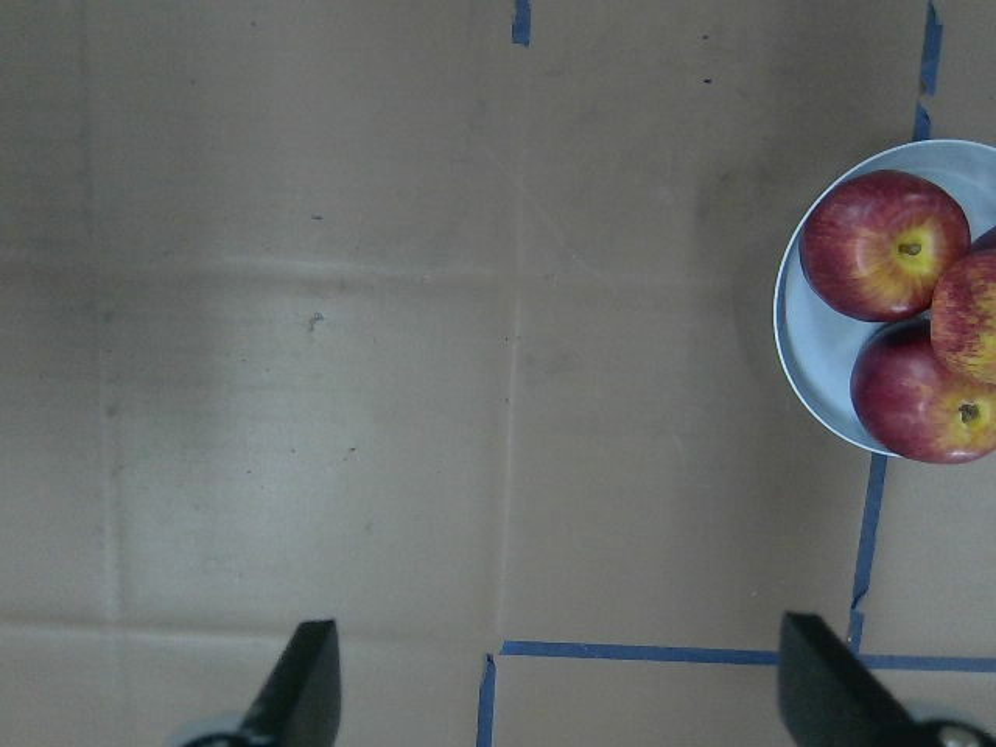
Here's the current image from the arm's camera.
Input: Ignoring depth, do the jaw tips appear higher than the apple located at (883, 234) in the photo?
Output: No
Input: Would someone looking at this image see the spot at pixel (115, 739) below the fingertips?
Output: Yes
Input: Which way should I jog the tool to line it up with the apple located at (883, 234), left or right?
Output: right
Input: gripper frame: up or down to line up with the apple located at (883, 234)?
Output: Up
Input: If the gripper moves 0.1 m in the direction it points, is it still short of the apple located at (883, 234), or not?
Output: Yes
